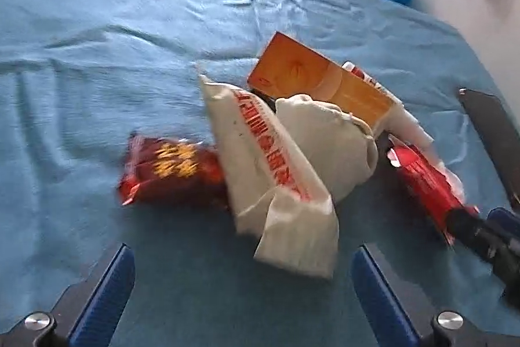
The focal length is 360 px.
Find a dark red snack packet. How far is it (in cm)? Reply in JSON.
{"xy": [172, 173], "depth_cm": 17.4}
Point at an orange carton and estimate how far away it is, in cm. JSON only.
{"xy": [317, 79], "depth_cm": 24.2}
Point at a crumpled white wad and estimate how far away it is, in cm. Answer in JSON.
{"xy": [332, 140], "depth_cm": 19.4}
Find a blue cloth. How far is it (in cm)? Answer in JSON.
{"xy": [15, 128], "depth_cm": 19.8}
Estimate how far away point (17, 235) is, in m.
0.160
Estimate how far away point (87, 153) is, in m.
0.202
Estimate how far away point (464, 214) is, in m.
0.162
